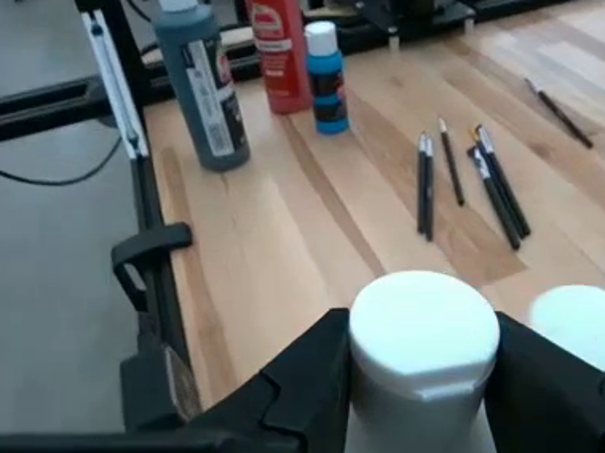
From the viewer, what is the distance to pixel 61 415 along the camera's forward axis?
131.8 centimetres

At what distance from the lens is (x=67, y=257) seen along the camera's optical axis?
177.9 cm

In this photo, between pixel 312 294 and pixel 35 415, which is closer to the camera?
pixel 312 294

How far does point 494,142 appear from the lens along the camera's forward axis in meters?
0.464

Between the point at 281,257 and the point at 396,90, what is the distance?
0.273m

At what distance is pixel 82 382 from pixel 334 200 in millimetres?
1190

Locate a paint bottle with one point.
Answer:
(422, 337)

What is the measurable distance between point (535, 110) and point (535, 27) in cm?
21.5

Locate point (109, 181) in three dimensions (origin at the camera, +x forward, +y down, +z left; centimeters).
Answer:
(209.6, -17.1, 72.7)

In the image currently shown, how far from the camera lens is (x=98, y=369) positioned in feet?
4.624

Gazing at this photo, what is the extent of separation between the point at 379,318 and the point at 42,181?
2299 mm

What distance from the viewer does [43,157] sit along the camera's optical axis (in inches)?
90.40

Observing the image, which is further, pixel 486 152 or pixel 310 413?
pixel 486 152

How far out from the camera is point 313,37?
46.0 centimetres

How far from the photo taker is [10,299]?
5.467ft

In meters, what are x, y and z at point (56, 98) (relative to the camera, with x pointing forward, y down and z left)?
(0.637, -0.146, 0.278)

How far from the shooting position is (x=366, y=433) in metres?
0.097
